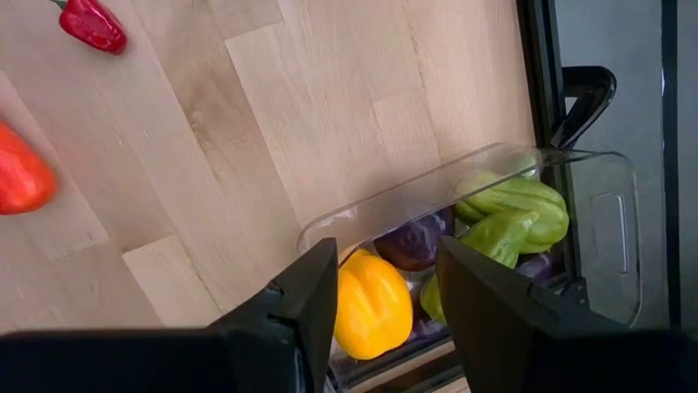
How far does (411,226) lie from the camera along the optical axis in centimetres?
28.3

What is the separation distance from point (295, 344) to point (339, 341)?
0.769ft

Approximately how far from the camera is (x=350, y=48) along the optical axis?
11.09 inches

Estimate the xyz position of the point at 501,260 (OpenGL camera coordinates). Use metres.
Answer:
(0.118, -0.048, -0.269)

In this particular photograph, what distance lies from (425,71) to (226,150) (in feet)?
0.583

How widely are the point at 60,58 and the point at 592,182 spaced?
433mm

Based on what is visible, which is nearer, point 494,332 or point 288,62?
point 494,332

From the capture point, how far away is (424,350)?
36.5cm

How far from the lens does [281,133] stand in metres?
0.287

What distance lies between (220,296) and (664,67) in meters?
1.841

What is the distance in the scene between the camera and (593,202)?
32.3cm

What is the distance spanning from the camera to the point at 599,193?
312mm

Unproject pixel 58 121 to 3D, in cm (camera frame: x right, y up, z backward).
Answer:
(-20.2, 5.3, -24.8)

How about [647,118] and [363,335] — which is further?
[647,118]

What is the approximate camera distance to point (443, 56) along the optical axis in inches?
11.84

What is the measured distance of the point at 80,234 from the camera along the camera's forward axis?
272 millimetres

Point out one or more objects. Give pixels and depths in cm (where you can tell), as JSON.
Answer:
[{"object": "green vegetable", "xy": [513, 213], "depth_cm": 27.5}, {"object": "clear bin", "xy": [605, 234]}, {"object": "yellow pepper", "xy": [373, 306], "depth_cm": 27.2}]
